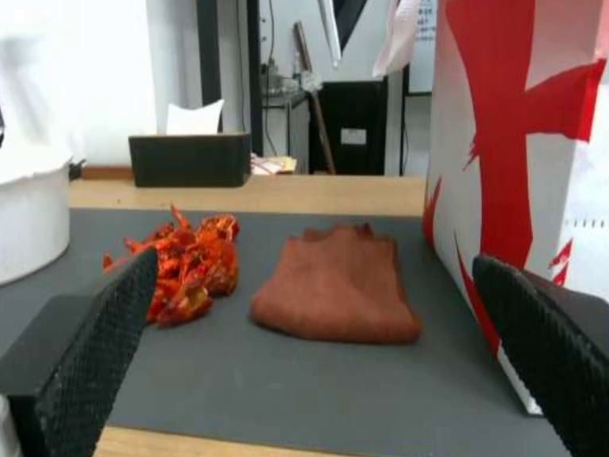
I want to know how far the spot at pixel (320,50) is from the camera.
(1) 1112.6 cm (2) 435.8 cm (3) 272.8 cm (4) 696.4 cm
3
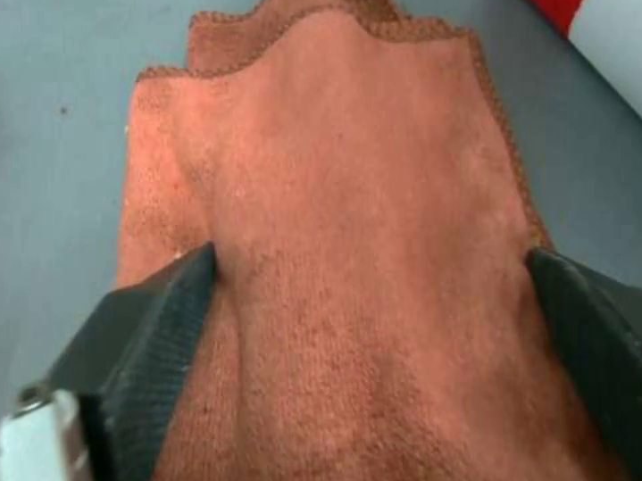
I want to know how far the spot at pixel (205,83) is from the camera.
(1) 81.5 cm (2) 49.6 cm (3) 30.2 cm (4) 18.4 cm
4
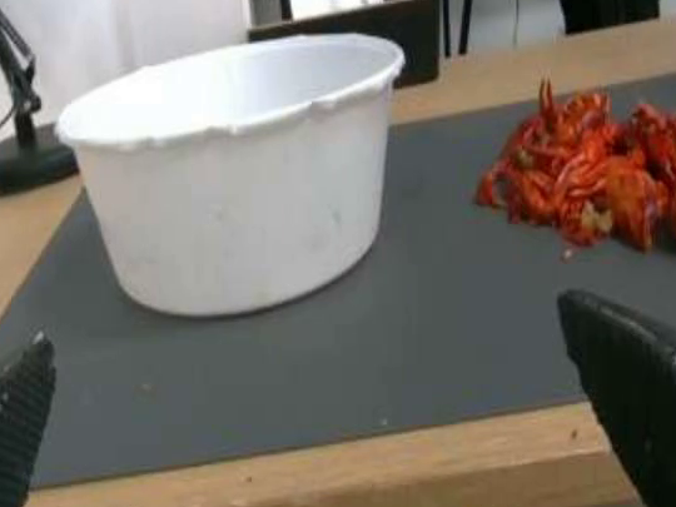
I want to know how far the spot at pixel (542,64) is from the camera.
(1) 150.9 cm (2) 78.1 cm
2
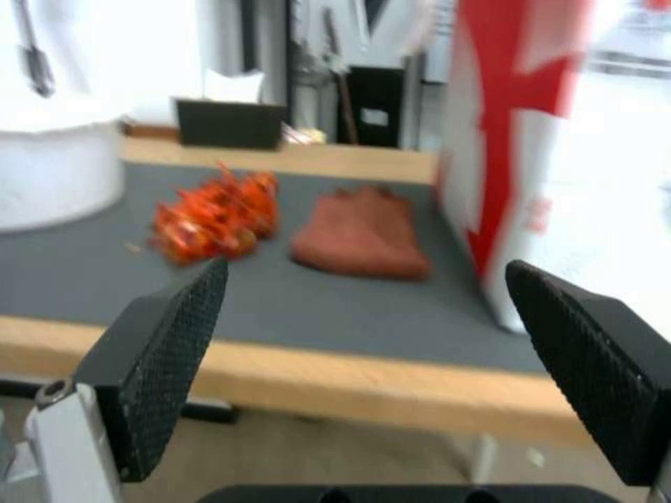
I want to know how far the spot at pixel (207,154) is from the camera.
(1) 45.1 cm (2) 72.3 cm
2
